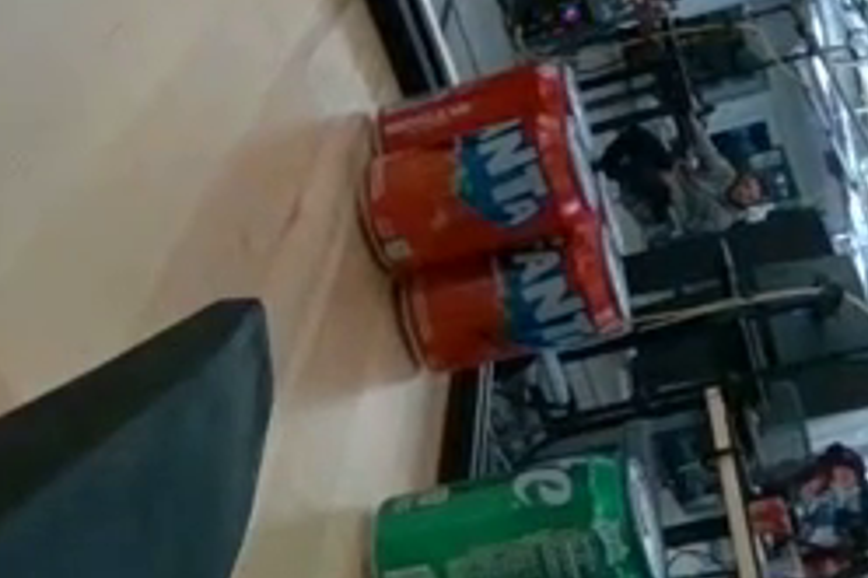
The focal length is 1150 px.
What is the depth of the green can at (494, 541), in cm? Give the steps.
Actual span ≈ 13.1 cm
Endpoints: (371, 563), (657, 514)
Apparent span = √((657 - 371)² + (563 - 514)²) = 290 px
Distance from the camera = focal length · actual span / apparent span = 1150 · 13.1 / 290 = 51.9 cm
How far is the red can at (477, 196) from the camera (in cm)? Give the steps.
Actual span ≈ 7.3 cm
Endpoints: (463, 134), (491, 254)
Apparent span = √((491 - 463)² + (254 - 134)²) = 123 px
Distance from the camera = focal length · actual span / apparent span = 1150 · 7.3 / 123 = 68.3 cm
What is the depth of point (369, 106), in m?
0.73
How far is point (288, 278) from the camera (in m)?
0.52
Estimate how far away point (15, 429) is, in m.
0.08
